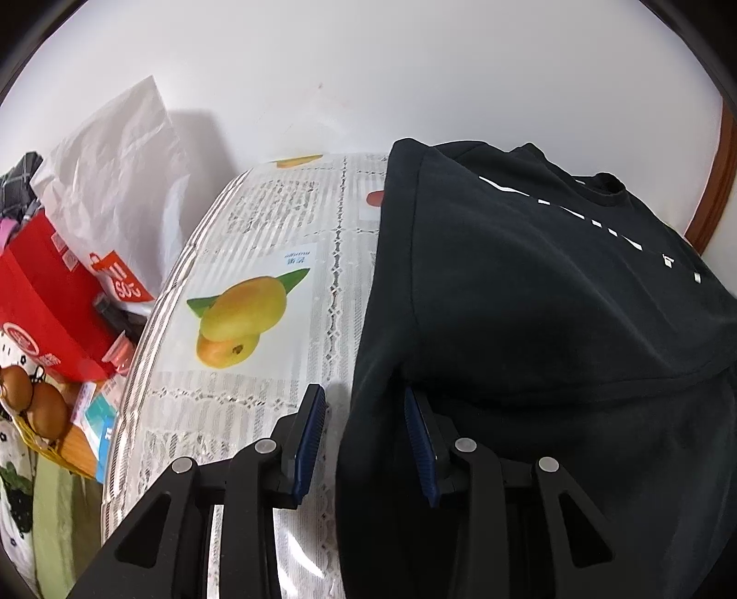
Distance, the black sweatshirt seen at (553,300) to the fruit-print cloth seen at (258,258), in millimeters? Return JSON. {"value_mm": 181}
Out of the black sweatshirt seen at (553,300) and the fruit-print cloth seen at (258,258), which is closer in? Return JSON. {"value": "black sweatshirt"}
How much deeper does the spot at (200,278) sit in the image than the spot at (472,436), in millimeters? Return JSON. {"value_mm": 68}
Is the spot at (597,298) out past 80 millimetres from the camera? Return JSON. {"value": true}
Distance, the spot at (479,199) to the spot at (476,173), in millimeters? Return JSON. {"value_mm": 80}
